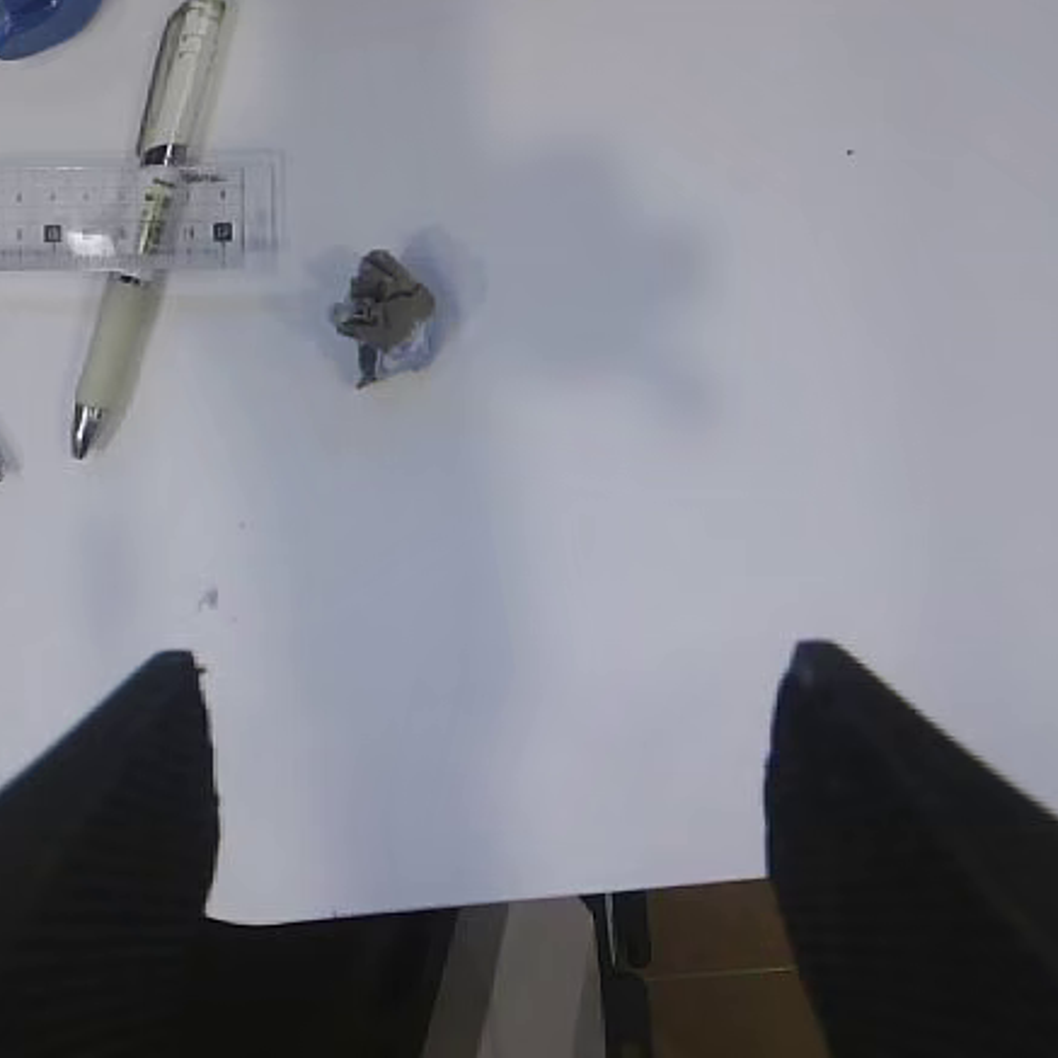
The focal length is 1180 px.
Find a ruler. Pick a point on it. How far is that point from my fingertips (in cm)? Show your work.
Where the fingertips would meet: pixel (482, 680), depth ~ 12.1 cm
Ruler: pixel (71, 216), depth ~ 34.3 cm
Ahead = object depth - fingertip depth = 34.3 - 12.1 = 22.2 cm
Right of the fingertips ~ -12.0 cm
Down from the fingertips ~ -8.7 cm
Straight-line distance = sqrt(ahead**2 + right**2 + down**2) = sqrt(22.2**2 + (-12.0)**2 + (-8.7)**2) = 26.7 cm
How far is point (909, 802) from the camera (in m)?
0.087
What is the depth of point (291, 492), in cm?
34.9
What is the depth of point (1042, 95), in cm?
32.5
